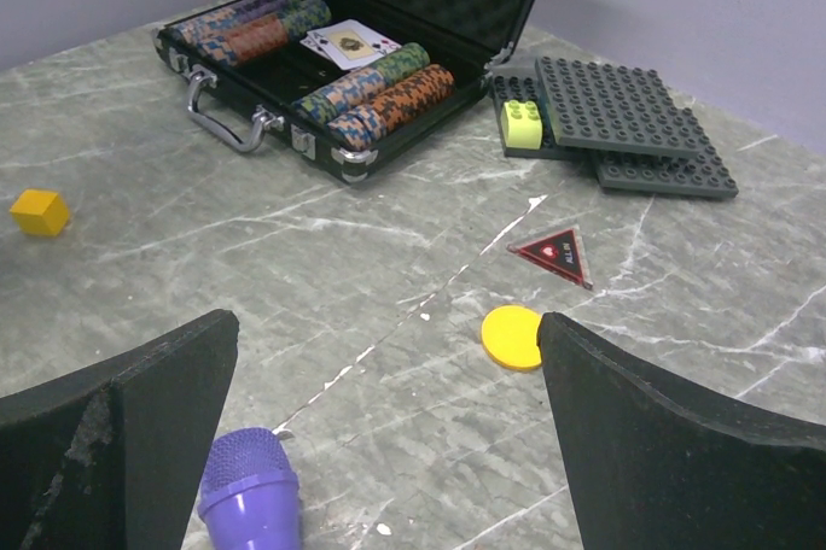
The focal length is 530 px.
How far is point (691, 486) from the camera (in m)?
0.070
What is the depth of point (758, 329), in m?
0.389
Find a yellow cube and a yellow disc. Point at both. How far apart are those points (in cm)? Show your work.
Yellow cube: at (39, 211), depth ~ 38.2 cm
Yellow disc: at (511, 321), depth ~ 37.2 cm
Gap across the image ~ 35.4 cm
Depth gap = 38.2 - 37.2 = 1.0 cm
Straight-line distance = sqrt(gap across the image**2 + depth gap**2) = sqrt(35.4**2 + 1.0**2) = 35.4 cm
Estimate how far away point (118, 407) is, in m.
0.090
